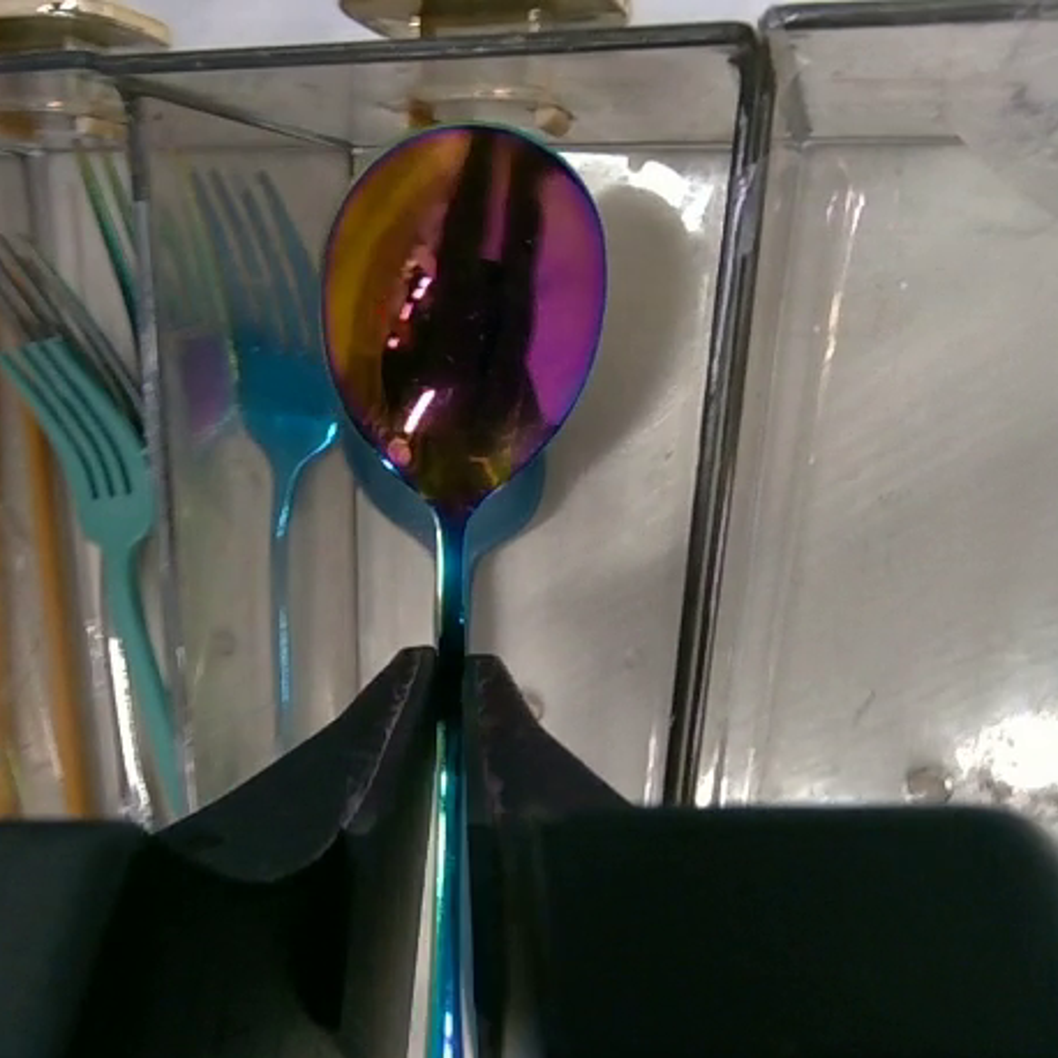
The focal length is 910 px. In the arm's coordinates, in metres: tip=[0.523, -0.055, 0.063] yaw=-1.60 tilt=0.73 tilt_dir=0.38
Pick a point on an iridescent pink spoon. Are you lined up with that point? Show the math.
Iridescent pink spoon: pixel (460, 313)
Going straight down, the gripper lands at: (449, 671)
Offset right in the image ≈ 0.006 m
Offset up in the image ≈ 0.057 m
Image right, in the arm's axes = (cos(yaw), sin(yaw)) = (cos(-1.60), sin(-1.60)) = (-0.029, -1.000)
Image up, in the arm's axes = (-sin(yaw), cos(yaw)) = (1.000, -0.029)
Move = offset right * image right + offset up * image up = 0.006 * (-0.029, -1.000) + 0.057 * (1.000, -0.029) = (0.057, -0.008) m
Goal = tip + move = (0.523, -0.055) + (0.057, -0.008) = (0.580, -0.063) m
Length of the move = sqrt(0.057^2 + (-0.008)^2) = 0.058 m
Lined up (within 0.02 m)? 0.058 >= 0.02, so no
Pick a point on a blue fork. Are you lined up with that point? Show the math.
Blue fork: pixel (273, 391)
Going straight down, the gripper lands at: (449, 671)
Offset right in the image ≈ -0.045 m
Offset up in the image ≈ 0.045 m
Image right, in the arm's axes = (cos(yaw), sin(yaw)) = (cos(-1.60), sin(-1.60)) = (-0.029, -1.000)
Image up, in the arm's axes = (-sin(yaw), cos(yaw)) = (1.000, -0.029)
Move = offset right * image right + offset up * image up = -0.045 * (-0.029, -1.000) + 0.045 * (1.000, -0.029) = (0.046, 0.044) m
Goal = tip + move = (0.523, -0.055) + (0.046, 0.044) = (0.569, -0.011) m
Length of the move = sqrt(0.046^2 + 0.044^2) = 0.064 m
Lined up (within 0.02 m)? 0.064 >= 0.02, so no
